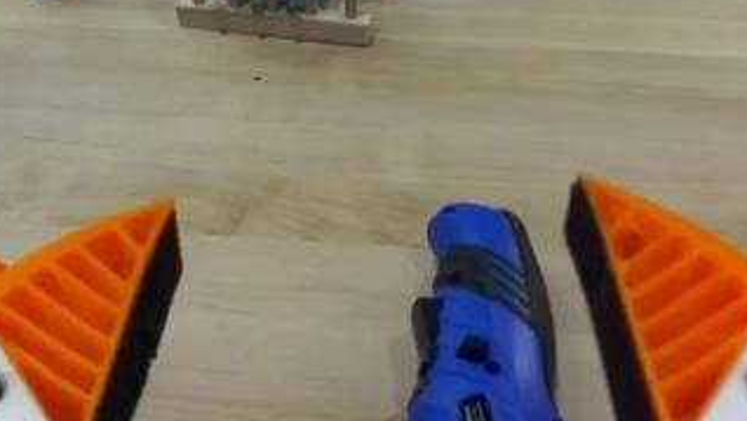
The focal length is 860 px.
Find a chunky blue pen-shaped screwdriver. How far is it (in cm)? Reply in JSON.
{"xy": [487, 377], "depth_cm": 30.0}
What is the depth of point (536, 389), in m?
0.302
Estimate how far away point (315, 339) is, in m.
0.363
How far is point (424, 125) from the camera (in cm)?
48.4
